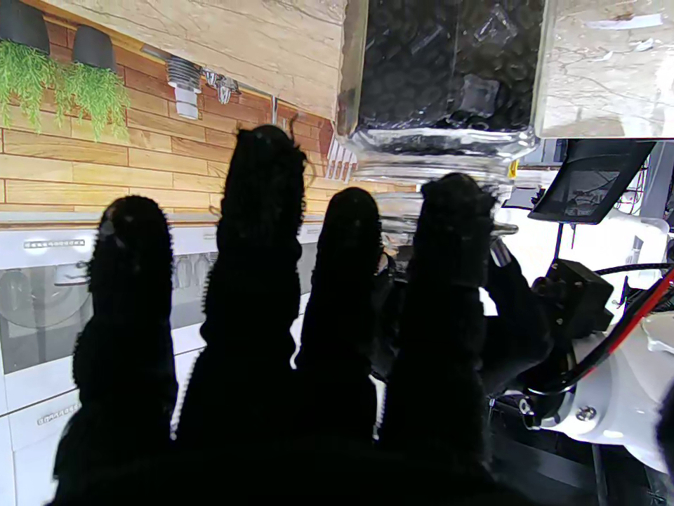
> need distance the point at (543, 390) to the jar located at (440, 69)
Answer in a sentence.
Taking depth into account, the point at (543, 390) and the jar located at (440, 69) are 20.0 cm apart.
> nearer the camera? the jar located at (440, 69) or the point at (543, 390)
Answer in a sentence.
Between the jar located at (440, 69) and the point at (543, 390), the one closer to the camera is the jar located at (440, 69).
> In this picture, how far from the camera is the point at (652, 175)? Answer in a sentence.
The range from the camera to the point at (652, 175) is 206.5 cm.
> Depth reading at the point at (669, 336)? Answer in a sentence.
Relative to the camera, the point at (669, 336) sits at a depth of 26.8 cm.
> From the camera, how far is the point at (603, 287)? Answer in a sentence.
The photo places the point at (603, 287) at a depth of 24.6 cm.
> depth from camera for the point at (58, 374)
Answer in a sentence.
In this image, the depth of the point at (58, 374) is roughly 45.5 cm.
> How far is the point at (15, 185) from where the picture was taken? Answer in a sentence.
From the look of it, the point at (15, 185) is 40.4 cm from the camera.
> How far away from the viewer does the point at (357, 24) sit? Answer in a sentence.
The distance from the camera to the point at (357, 24) comes out to 21.2 cm.
